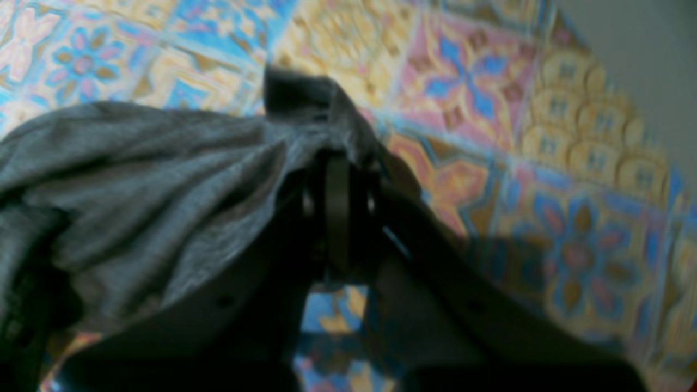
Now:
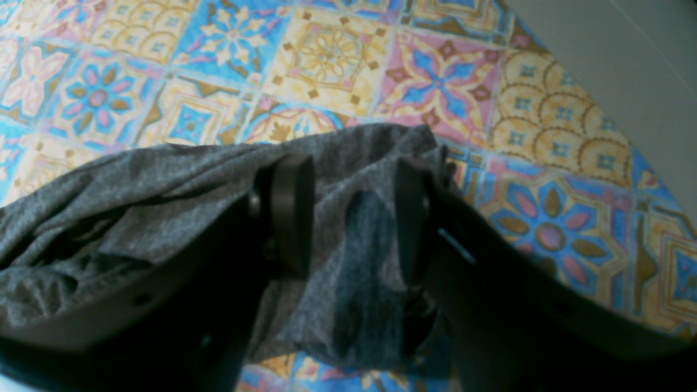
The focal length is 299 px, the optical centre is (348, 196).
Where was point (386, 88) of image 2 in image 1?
[407, 78]
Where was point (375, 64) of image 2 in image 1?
[396, 50]
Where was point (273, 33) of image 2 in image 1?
[283, 4]
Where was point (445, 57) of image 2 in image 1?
[475, 48]
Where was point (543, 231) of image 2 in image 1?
[570, 249]
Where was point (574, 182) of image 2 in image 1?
[609, 199]
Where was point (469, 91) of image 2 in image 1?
[500, 89]
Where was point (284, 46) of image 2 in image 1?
[295, 20]
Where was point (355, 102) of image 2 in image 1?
[370, 91]
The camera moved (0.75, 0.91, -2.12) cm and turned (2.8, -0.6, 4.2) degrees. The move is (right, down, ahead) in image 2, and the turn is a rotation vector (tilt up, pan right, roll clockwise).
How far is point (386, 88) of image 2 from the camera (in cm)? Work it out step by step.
Same point in image 1: (407, 78)
Lens distortion: small
With the camera's turn undone = (407, 78) rotated by (-2.8, 0.6, -4.2) degrees = (401, 90)
Disparity in x = 401 - 386 = 15 px
Pixels from centre = 401 - 348 = 53 px
Depth = (focal length × move right - pixels from centre × move ahead) / disparity = (299 × 0.75 - 53 × (-2.12)) / 15 = (224.25 - (-112.36)) / 15 = 336.61 / 15 = 22.4 cm
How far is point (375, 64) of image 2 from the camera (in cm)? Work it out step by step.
Same point in image 1: (396, 50)
Lens distortion: small
With the camera's turn undone = (396, 50) rotated by (-2.8, 0.6, -4.2) degrees = (388, 64)
Disparity in x = 388 - 375 = 13 px
Pixels from centre = 388 - 348 = 40 px
Depth = (focal length × move right - pixels from centre × move ahead) / disparity = (299 × 0.75 - 40 × (-2.12)) / 13 = (224.25 - (-84.8)) / 13 = 309.05 / 13 = 23.8 cm
